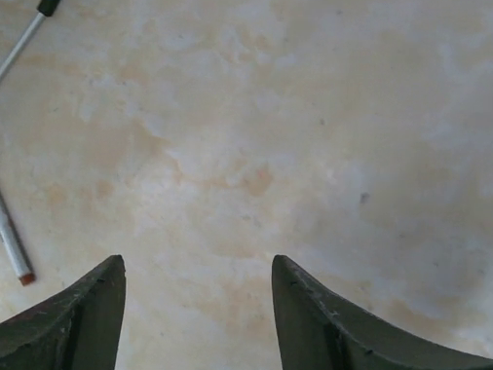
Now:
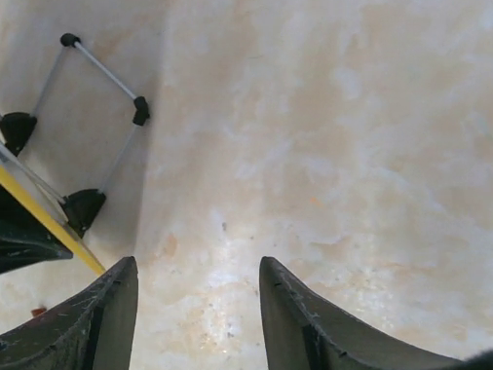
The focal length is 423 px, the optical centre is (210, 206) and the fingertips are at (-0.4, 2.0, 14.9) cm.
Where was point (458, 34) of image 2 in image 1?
out of view
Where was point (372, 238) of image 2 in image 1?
out of view
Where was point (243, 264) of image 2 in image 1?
[371, 263]
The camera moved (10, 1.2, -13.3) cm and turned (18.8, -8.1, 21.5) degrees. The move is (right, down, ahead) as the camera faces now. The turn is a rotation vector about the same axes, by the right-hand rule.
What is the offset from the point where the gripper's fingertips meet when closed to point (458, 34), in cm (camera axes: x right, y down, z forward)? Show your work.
Same point in image 1: out of view, so can't triangulate
Depth ≈ 23.7 cm
Right of the camera ≈ 14.1 cm
Down from the camera ≈ -9.8 cm
From the fingertips = (right, down, depth) − fingertips = (14.1, -9.8, 23.7) − (-0.4, 2.0, 14.9) = (14.5, -11.8, 8.8) cm
Is that point where the fingertips would close? no
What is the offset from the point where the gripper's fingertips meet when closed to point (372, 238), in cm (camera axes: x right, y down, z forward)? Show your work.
Same point in image 1: out of view, so can't triangulate
Depth ≈ 26.3 cm
Right of the camera = (x − centre x) × depth / focal length = (372 − 210) × 26.3 / 423 = 10.1 cm
Down from the camera = (y − centre y) × depth / focal length = (238 − 206) × 26.3 / 423 = 2.0 cm
From the fingertips = (right, down, depth) − fingertips = (10.1, 2.0, 26.3) − (-0.4, 2.0, 14.9) = (10.5, 0.0, 11.4) cm
Is that point where the fingertips would close? no
